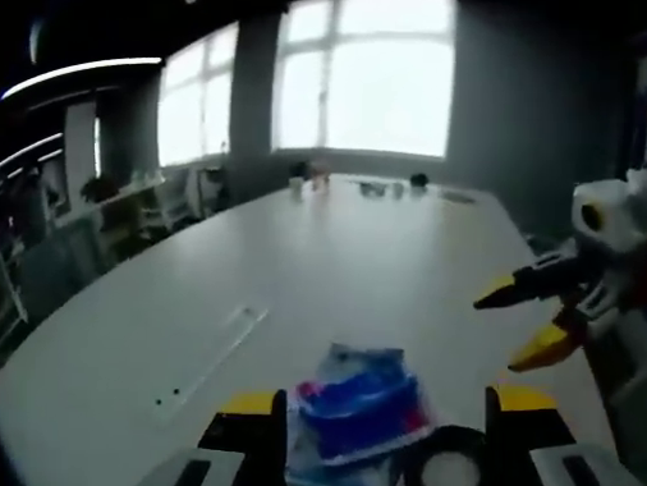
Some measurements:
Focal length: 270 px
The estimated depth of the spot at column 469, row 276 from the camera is 0.547 m.
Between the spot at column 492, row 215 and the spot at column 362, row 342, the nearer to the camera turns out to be the spot at column 362, row 342.
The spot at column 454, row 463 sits 0.186 m from the camera.
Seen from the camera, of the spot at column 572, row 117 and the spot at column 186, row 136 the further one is the spot at column 186, row 136.
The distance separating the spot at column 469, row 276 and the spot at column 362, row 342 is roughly 0.327 m.
